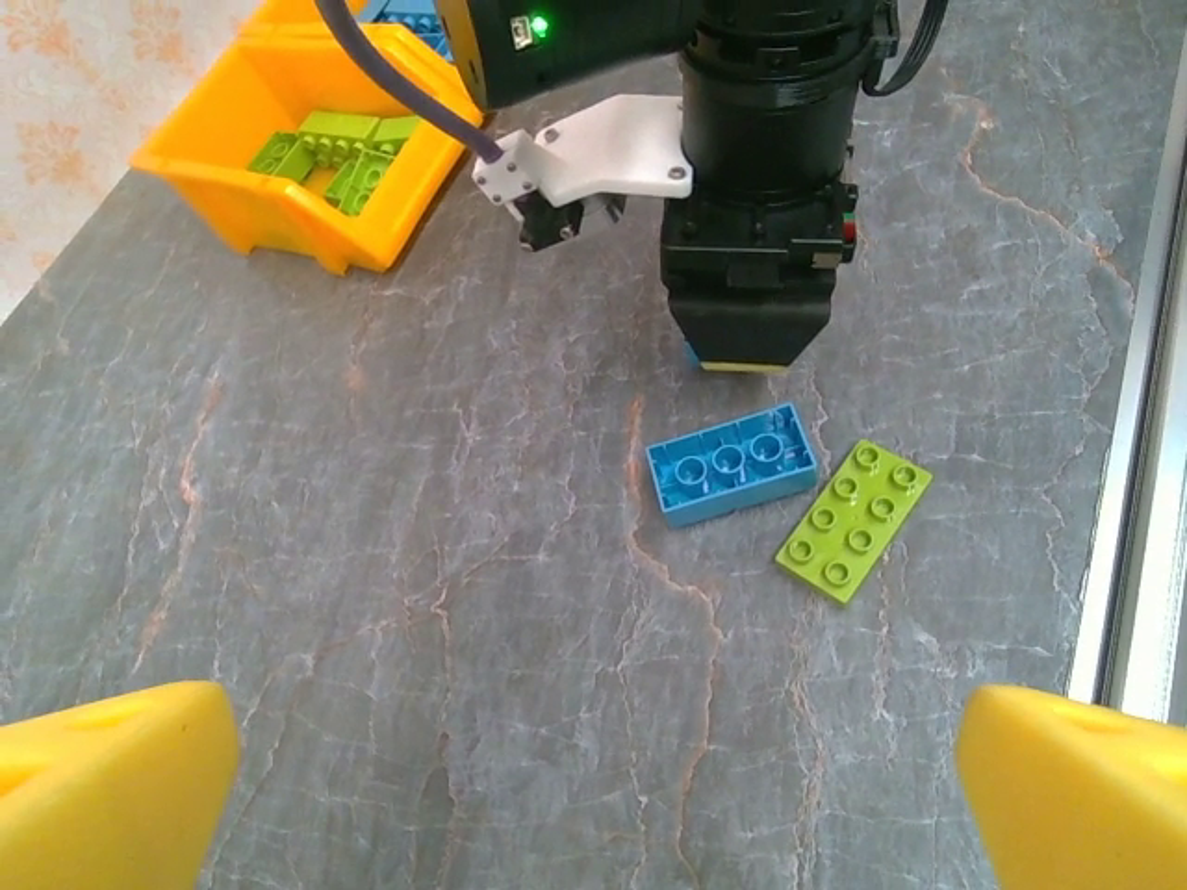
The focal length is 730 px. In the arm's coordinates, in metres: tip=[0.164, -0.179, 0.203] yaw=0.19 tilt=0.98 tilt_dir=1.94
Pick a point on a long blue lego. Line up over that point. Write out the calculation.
Long blue lego: pixel (735, 462)
Where the gripper would land: (739, 799)
Offset right in the picture ≈ 0.011 m
Offset up in the picture ≈ 0.128 m
Picture right, in the arm's axes = (cos(yaw), sin(yaw)) = (cos(0.19), sin(0.19)) = (0.982, 0.189)
Picture up, in the arm's axes = (-sin(yaw), cos(yaw)) = (-0.189, 0.982)
Move = offset right × picture right + offset up × picture up = 0.011 × (0.982, 0.189) + 0.128 × (-0.189, 0.982) = (-0.013, 0.128) m
Goal = tip + move = (0.164, -0.179) + (-0.013, 0.128) = (0.151, -0.051) m
Length of the move = √((-0.013)² + 0.128²) = 0.129 m
Lined up before moving (within 0.02 m)? 0.129 ≥ 0.02, so no
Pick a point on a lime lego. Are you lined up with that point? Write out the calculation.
Lime lego: pixel (854, 521)
Where the gripper would land: (739, 799)
Offset right in the picture ≈ 0.054 m
Offset up in the picture ≈ 0.097 m
Picture right, in the arm's axes = (cos(yaw), sin(yaw)) = (cos(0.19), sin(0.19)) = (0.982, 0.189)
Picture up, in the arm's axes = (-sin(yaw), cos(yaw)) = (-0.189, 0.982)
Move = offset right × picture right + offset up × picture up = 0.054 × (0.982, 0.189) + 0.097 × (-0.189, 0.982) = (0.035, 0.105) m
Goal = tip + move = (0.164, -0.179) + (0.035, 0.105) = (0.199, -0.074) m
Length of the move = √(0.035² + 0.105²) = 0.111 m
Lined up (within 0.02 m)? 0.111 ≥ 0.02, so no
